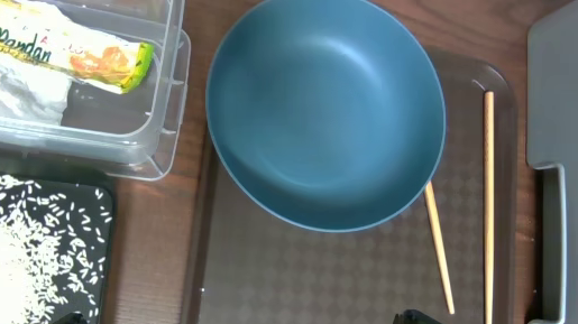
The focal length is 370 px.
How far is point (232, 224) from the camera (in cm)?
31.7
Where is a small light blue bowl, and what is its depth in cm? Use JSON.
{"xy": [328, 111], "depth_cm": 34.1}
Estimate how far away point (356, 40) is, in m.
0.328
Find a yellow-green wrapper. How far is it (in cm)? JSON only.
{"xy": [24, 28], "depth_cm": 28.7}
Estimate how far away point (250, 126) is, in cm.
32.4
